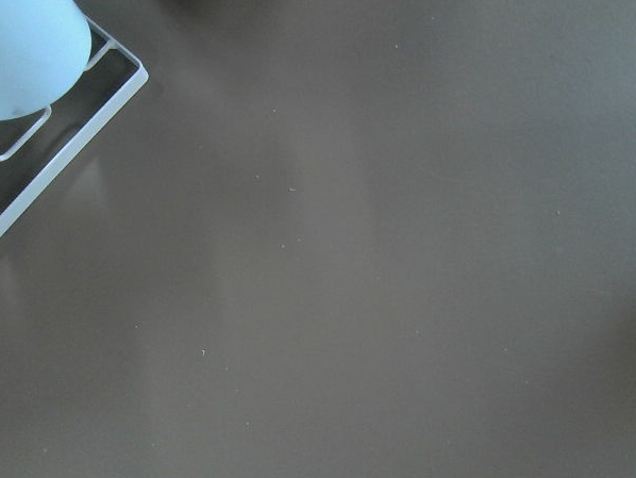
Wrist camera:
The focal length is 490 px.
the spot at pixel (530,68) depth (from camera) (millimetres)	330
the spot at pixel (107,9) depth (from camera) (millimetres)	318
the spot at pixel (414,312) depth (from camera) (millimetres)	303
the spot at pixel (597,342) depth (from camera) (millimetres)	308
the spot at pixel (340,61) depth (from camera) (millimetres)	323
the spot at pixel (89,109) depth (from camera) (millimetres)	306
